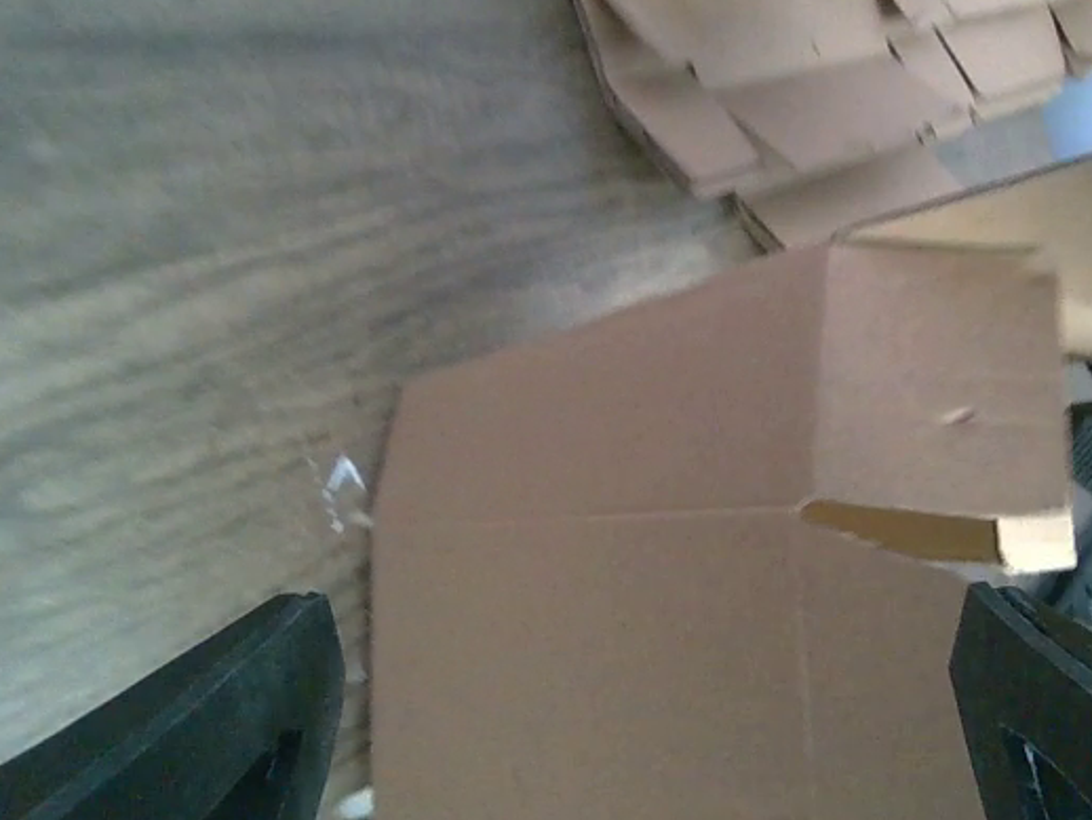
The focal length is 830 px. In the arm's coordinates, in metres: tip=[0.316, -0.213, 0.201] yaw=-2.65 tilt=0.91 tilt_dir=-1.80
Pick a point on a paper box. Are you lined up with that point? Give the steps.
Paper box: at (650, 625)
Where the gripper would land, going straight down: (227, 560)
Gap right in the picture ≈ 0.045 m
Gap up in the picture ≈ -0.008 m
Picture right, in the arm's axes = (cos(yaw), sin(yaw)) = (cos(-2.65), sin(-2.65)) = (-0.882, -0.472)
Picture up, in the arm's axes = (-sin(yaw), cos(yaw)) = (0.472, -0.882)
Move = gap right × picture right + gap up × picture up = 0.045 × (-0.882, -0.472) + (-0.008) × (0.472, -0.882) = (-0.043, -0.014) m
Goal = tip + move = (0.316, -0.213) + (-0.043, -0.014) = (0.273, -0.227) m
Length of the move = √((-0.043)² + (-0.014)²) = 0.045 m
Lined up (within 0.02 m)? 0.045 ≥ 0.02, so no
